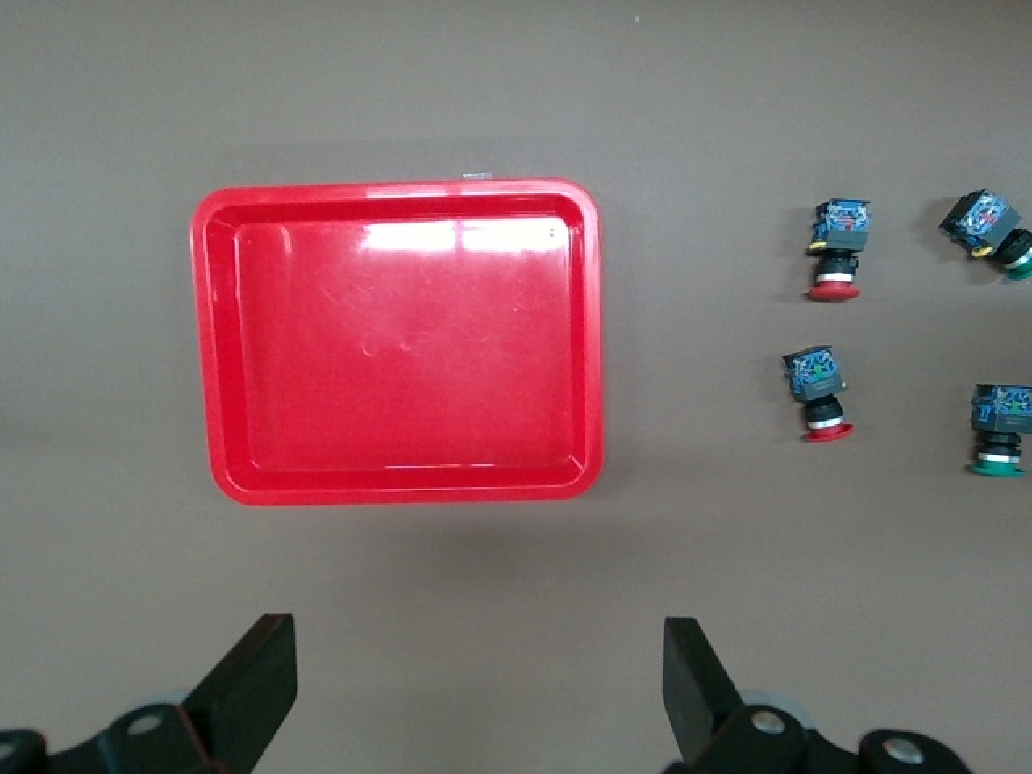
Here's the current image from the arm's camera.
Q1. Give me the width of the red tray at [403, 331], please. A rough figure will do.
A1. 330 mm

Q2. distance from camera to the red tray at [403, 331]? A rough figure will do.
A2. 540 mm

